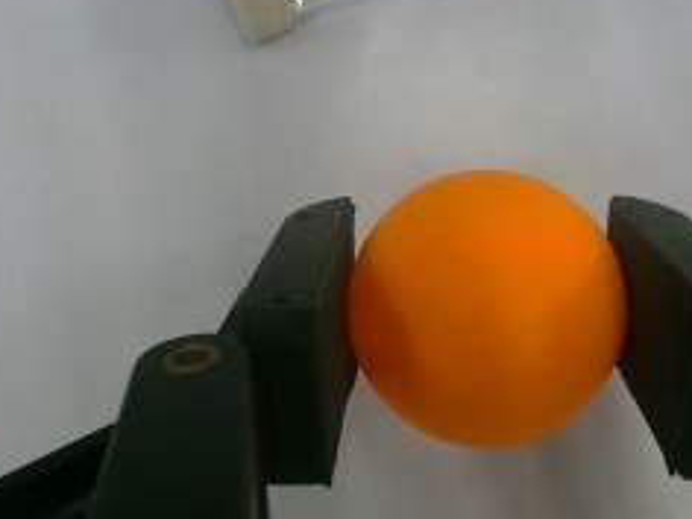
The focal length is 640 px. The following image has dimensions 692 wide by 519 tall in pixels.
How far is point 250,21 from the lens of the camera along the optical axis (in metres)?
0.13

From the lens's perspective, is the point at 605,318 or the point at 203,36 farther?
the point at 203,36

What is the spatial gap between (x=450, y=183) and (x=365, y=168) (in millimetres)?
37

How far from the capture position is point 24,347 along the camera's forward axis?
135mm

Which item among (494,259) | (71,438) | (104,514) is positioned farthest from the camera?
(71,438)

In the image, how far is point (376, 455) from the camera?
119mm

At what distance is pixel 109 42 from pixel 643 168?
0.379ft

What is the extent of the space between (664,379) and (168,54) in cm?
11.7

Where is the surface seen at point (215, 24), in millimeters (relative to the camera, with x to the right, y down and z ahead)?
(-27, -50, 142)

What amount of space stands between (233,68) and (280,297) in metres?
0.08

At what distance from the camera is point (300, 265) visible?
0.09 meters

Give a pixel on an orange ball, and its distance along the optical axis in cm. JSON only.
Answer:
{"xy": [488, 309], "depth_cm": 8.4}

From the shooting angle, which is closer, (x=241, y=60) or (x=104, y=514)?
(x=104, y=514)

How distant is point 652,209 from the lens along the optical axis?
95 millimetres

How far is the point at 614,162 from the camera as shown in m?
0.12

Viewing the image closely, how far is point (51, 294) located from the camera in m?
0.14

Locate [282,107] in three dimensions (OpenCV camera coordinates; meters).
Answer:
(-0.013, -0.032, 0.136)

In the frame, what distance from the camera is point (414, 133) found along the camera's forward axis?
0.427 ft
